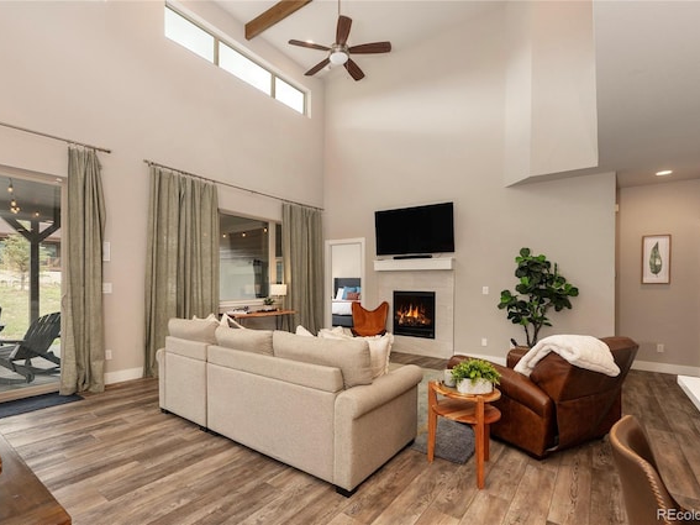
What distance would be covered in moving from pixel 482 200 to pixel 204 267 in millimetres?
4389

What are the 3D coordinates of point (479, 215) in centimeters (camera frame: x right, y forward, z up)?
(207, 590, 75)

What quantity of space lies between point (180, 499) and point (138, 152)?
13.6 ft

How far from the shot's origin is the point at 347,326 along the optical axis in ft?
26.9

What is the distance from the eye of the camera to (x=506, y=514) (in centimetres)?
207

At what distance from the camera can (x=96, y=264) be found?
162 inches

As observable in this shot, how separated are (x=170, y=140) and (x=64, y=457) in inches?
156

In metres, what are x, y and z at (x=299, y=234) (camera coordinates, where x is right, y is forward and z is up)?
(-0.98, 7.01, 0.55)

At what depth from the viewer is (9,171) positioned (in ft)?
12.1

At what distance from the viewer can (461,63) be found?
239 inches

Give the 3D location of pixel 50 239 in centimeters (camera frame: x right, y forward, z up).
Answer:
(-336, 402, 26)

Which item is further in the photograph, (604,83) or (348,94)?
(348,94)

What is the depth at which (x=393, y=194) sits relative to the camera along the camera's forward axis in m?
6.77

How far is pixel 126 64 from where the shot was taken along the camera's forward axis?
14.9ft

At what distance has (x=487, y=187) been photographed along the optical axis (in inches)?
229

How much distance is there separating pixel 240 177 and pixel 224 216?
27.7 inches

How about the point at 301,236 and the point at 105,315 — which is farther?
the point at 301,236

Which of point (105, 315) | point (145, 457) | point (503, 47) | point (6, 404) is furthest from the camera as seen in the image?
point (503, 47)

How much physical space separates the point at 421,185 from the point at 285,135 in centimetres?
269

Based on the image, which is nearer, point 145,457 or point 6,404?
point 145,457

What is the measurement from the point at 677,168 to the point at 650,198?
2.62 feet

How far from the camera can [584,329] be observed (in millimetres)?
5121

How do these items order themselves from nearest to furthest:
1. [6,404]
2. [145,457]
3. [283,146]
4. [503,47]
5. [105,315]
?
[145,457]
[6,404]
[105,315]
[503,47]
[283,146]
